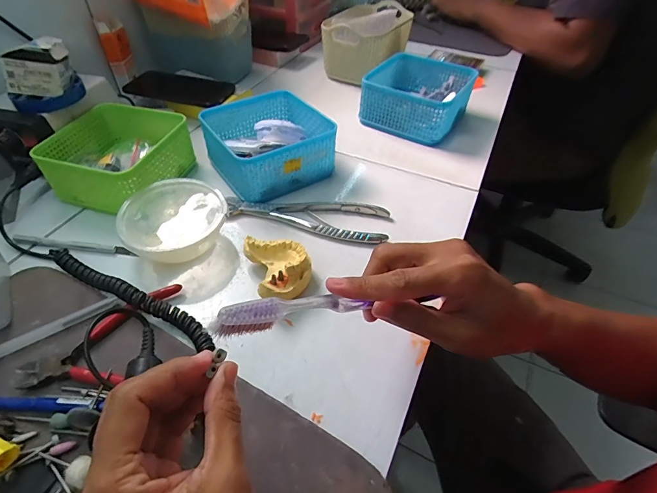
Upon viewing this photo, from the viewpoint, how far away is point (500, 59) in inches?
28.57

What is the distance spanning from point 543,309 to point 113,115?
1.640 feet

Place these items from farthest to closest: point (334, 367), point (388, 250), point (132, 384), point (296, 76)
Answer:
point (296, 76) > point (334, 367) > point (388, 250) > point (132, 384)

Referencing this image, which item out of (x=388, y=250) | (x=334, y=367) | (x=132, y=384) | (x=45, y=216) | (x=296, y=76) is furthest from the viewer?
(x=296, y=76)

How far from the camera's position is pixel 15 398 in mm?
255

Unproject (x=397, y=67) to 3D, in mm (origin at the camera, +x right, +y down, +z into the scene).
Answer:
(102, -270, 568)

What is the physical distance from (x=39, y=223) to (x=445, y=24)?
860 mm

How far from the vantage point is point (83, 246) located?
1.188ft

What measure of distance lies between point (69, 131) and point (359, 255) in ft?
1.21

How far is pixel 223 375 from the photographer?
0.20m

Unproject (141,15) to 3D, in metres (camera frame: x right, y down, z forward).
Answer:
(-0.296, -0.363, 0.563)

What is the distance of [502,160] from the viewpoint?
1.05m

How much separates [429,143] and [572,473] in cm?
46.1

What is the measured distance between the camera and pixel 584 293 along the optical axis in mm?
1382

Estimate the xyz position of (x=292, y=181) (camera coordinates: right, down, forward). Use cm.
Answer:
(-4.3, -7.5, 42.8)

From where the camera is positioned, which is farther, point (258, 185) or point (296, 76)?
point (296, 76)

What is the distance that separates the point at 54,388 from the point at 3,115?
0.32 meters

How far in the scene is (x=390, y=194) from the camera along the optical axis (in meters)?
0.45

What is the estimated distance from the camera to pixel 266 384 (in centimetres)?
28.7

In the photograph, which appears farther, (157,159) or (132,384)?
(157,159)

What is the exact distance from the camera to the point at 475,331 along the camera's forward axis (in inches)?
9.89

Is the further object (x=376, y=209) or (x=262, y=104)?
(x=262, y=104)

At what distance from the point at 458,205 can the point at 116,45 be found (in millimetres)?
542
